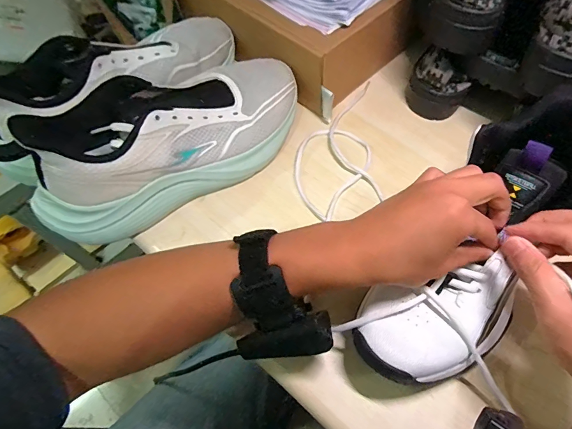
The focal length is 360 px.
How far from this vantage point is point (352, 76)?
0.466 metres

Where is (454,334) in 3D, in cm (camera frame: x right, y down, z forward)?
(13.2, 9.4, 26.3)

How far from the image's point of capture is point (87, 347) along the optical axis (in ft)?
0.839

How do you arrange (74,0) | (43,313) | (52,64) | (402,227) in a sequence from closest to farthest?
(402,227) < (43,313) < (52,64) < (74,0)

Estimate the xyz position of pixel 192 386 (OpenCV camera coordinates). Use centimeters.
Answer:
(-12.5, 24.2, 52.5)

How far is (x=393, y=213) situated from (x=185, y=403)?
16.46 inches

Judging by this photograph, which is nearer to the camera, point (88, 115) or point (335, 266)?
point (335, 266)

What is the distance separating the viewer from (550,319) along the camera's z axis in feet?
0.662

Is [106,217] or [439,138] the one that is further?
[439,138]

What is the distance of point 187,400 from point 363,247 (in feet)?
1.297

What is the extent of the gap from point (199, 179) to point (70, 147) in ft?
0.347

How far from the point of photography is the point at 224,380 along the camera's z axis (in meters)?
0.527

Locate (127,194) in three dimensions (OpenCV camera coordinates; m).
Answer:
(-0.138, -0.017, 0.355)

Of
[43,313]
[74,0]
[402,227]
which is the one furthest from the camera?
[74,0]

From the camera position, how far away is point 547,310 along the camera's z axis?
205mm

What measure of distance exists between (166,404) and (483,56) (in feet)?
1.899

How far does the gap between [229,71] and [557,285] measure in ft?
1.216

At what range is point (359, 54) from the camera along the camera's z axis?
445 mm

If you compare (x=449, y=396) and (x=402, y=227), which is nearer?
(x=402, y=227)

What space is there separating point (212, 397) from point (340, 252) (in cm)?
37.2

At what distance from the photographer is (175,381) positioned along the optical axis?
532 millimetres

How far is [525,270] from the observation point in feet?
0.728

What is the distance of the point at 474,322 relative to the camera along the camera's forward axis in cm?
26.5
